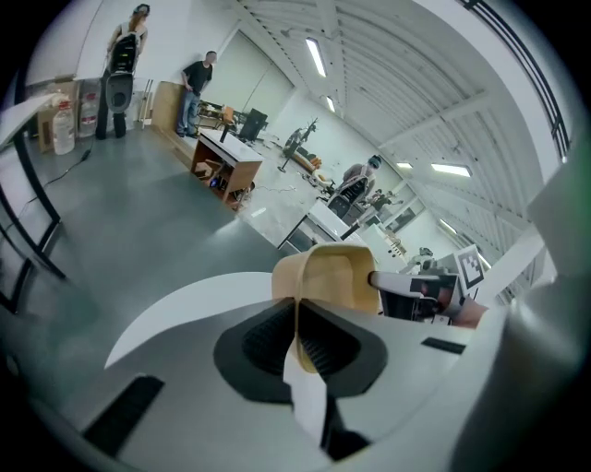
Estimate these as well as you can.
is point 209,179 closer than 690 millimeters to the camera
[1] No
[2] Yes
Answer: 1
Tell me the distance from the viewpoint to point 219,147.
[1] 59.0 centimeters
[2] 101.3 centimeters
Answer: 2
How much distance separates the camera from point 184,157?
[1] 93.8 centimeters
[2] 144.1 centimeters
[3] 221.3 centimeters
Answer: 2
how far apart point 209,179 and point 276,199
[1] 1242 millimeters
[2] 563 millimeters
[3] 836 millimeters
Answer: 1
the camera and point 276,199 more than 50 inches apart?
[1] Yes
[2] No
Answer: 1
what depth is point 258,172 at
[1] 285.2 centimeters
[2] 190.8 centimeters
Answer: 1
